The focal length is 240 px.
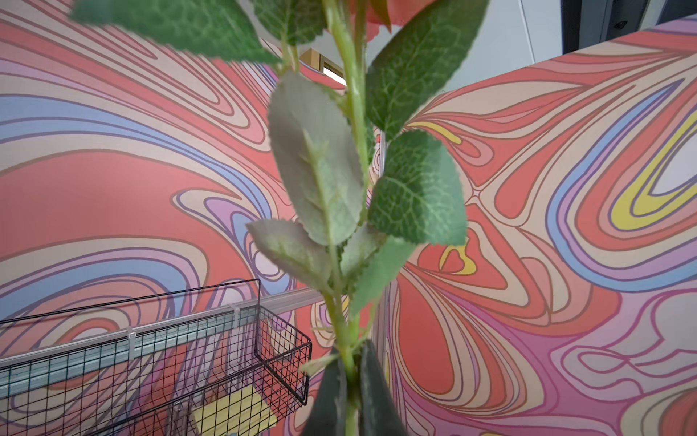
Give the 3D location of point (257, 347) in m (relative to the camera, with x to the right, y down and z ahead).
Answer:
(-0.183, 0.245, 0.480)

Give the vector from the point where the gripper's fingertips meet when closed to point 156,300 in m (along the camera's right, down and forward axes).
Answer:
(-0.293, 0.071, 0.272)

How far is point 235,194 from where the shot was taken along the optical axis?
455 mm

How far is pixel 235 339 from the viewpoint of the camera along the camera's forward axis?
0.452 meters

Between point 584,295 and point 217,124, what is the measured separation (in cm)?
74.1

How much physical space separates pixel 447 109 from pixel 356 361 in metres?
0.690

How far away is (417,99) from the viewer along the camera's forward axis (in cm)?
7.5

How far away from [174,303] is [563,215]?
72.0cm

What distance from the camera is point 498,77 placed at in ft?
1.847

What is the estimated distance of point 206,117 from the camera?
0.419 metres

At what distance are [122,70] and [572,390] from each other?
91.5 cm

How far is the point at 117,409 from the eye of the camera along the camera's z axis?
33.5 cm

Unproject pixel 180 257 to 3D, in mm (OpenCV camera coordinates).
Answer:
(-273, 65, 392)

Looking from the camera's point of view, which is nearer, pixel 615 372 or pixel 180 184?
pixel 180 184

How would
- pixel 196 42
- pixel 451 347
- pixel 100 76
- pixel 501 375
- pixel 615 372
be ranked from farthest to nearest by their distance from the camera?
pixel 451 347 > pixel 501 375 > pixel 615 372 > pixel 100 76 > pixel 196 42

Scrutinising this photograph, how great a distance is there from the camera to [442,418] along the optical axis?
25.11 inches

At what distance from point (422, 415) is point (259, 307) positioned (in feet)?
1.865

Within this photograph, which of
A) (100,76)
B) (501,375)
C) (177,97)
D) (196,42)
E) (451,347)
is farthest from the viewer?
(451,347)

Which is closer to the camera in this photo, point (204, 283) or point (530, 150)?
point (204, 283)

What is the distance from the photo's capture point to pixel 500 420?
21.72 inches

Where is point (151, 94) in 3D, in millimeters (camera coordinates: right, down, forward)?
(-298, -168, 364)

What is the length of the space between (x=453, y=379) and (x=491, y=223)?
1.259 feet

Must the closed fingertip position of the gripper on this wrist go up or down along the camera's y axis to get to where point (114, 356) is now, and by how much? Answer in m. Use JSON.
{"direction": "down", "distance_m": 0.113}

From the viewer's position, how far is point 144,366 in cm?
35.7

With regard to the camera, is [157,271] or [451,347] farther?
[451,347]

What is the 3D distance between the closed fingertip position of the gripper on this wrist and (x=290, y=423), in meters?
0.606

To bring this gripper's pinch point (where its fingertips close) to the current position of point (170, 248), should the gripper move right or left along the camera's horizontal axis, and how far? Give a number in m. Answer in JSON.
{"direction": "left", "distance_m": 0.282}
